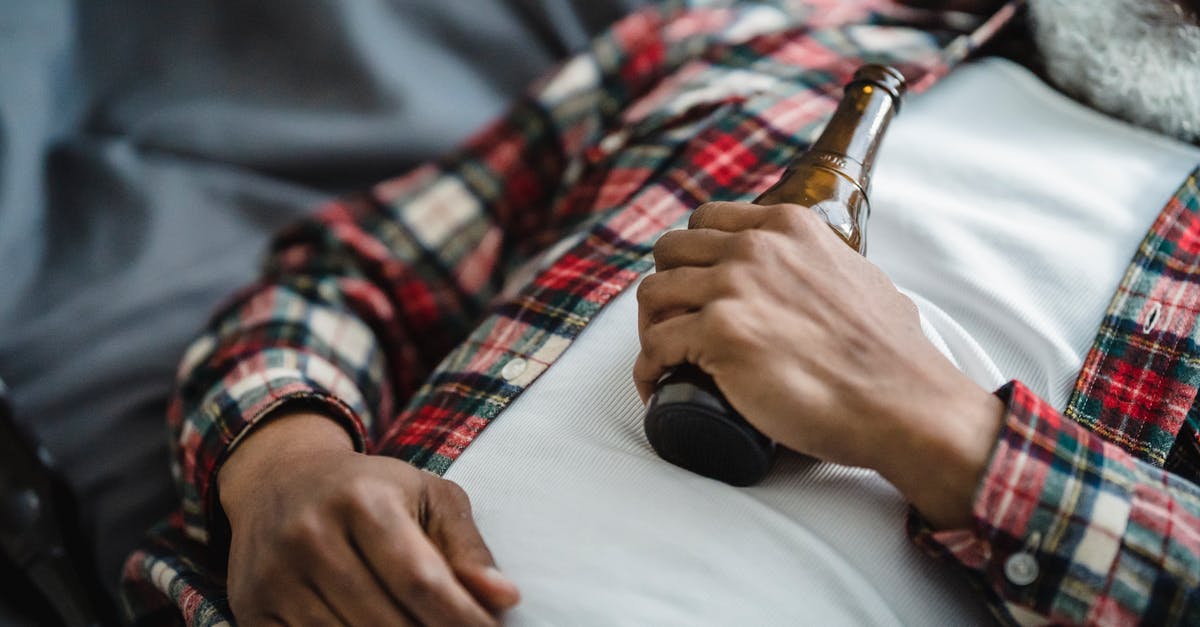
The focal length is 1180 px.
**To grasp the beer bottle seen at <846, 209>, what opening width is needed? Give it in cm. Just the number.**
5.5

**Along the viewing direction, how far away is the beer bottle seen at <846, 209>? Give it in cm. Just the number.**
54.1

